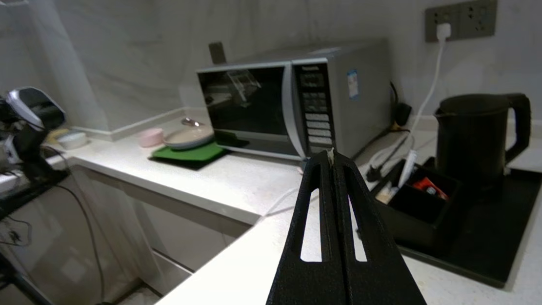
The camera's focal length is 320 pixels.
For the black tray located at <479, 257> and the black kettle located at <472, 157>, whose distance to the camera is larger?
The black kettle
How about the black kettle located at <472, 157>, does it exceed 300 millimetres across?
No
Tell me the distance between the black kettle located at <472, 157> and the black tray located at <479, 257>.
19.5 centimetres
